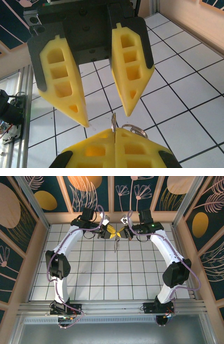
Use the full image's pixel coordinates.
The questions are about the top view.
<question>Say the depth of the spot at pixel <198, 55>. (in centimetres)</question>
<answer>Close to 48cm.</answer>
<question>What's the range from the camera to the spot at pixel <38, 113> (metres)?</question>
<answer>About 0.52m from the camera.</answer>
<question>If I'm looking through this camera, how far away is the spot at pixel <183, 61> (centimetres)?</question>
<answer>Estimated at 48cm.</answer>
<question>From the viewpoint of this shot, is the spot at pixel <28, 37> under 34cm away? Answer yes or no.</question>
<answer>no</answer>
